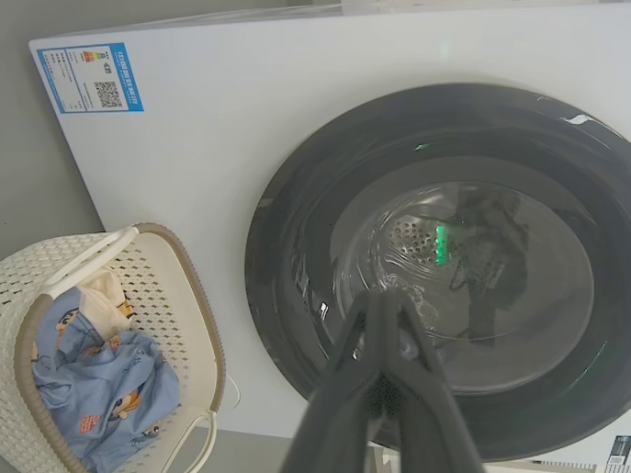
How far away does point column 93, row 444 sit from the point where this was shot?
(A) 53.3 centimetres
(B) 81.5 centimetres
A
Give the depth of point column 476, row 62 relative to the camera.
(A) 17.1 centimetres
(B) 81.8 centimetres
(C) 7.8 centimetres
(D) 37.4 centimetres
D
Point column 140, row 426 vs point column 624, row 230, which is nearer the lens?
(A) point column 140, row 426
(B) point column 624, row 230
B
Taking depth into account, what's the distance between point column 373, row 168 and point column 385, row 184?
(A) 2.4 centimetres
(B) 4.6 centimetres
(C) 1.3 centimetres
A
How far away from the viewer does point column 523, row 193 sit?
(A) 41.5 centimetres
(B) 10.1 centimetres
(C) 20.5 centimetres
A
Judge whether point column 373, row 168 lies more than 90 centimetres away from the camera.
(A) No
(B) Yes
A
